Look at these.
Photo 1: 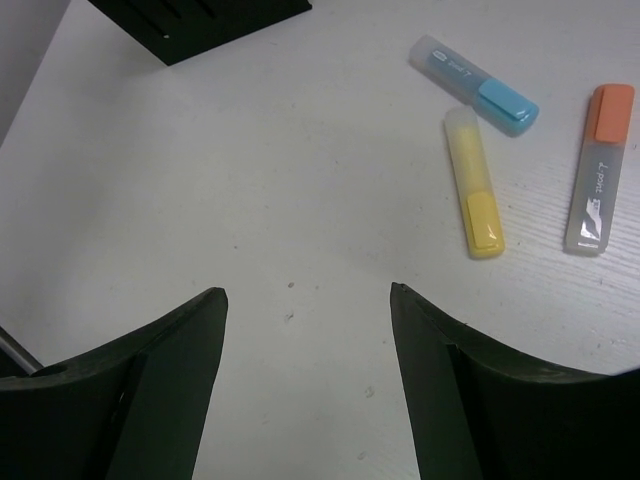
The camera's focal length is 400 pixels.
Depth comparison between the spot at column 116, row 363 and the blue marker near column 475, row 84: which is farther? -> The blue marker near column 475, row 84.
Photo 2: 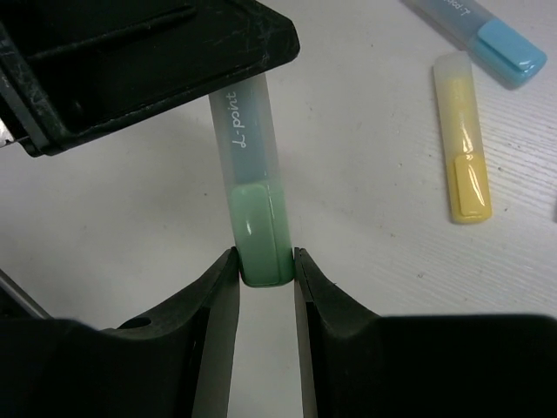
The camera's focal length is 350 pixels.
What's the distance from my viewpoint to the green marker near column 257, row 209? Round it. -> 0.14 m.
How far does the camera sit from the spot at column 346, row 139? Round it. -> 0.27 m.
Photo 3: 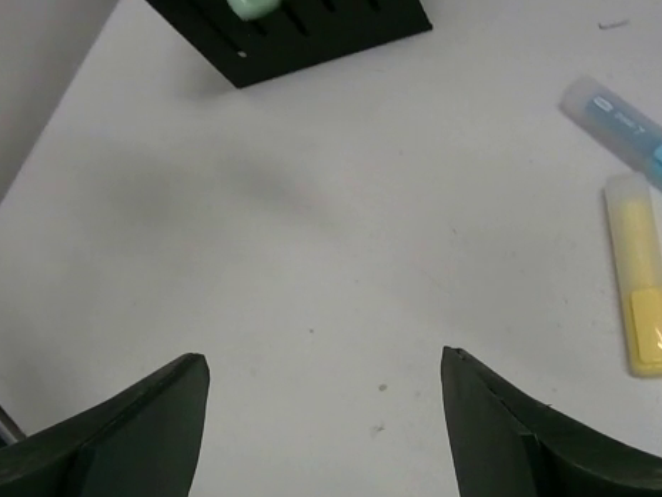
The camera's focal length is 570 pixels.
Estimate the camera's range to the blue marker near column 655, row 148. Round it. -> 0.32 m.
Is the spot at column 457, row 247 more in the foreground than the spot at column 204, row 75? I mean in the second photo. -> No.
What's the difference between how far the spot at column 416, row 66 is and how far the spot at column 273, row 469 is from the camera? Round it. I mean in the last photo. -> 0.06 m.
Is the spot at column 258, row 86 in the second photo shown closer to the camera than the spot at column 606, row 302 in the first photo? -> Yes.
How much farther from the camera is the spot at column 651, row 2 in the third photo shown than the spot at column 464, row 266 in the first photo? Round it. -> 0.08 m.
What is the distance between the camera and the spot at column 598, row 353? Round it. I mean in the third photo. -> 0.31 m.
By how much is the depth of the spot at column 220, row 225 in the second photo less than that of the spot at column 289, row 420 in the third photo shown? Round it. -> 0.07 m.
